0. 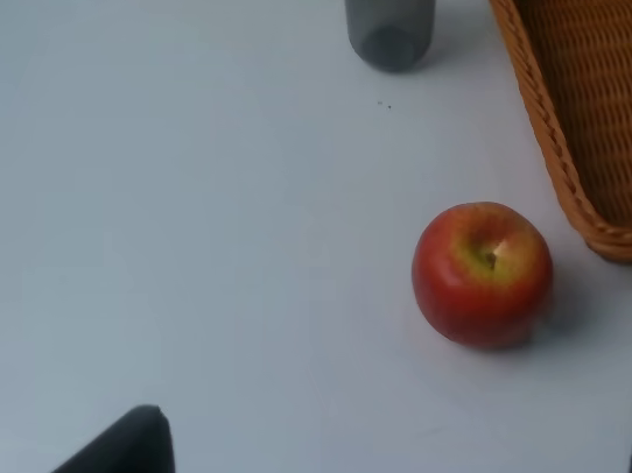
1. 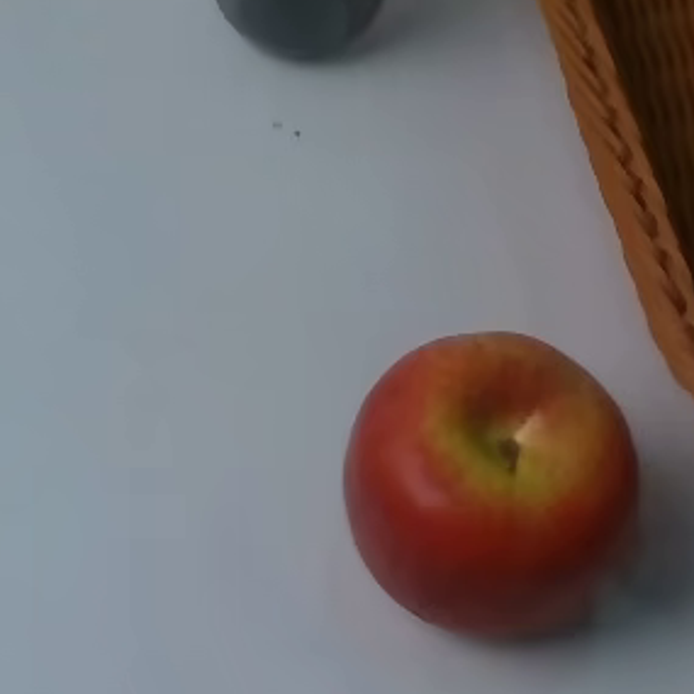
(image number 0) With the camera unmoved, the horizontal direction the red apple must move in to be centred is left.
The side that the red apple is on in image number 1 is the right.
